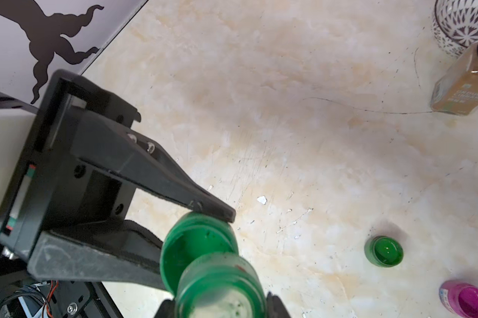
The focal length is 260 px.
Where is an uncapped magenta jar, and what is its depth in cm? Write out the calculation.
Location: (469, 301)
Endpoints: (459, 316), (472, 285)
Apparent size = √((472 - 459)² + (316 - 285)²) = 34 px
Physical size ≈ 3.3 cm
Depth = focal length × physical size / apparent size = 260 × 3.3 / 34 = 25.2 cm
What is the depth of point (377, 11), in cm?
40.2
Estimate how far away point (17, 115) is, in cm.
10.7
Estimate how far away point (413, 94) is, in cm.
35.6
